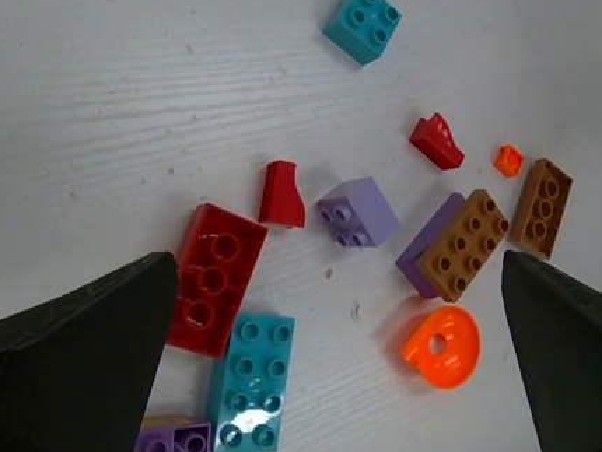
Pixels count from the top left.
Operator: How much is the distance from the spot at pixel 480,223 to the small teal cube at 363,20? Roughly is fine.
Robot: 0.13m
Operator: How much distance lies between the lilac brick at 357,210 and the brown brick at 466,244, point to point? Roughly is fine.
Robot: 0.07m
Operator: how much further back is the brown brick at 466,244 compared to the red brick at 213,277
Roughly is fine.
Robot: 0.05m
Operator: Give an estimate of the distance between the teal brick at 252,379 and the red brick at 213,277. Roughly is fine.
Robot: 0.05m
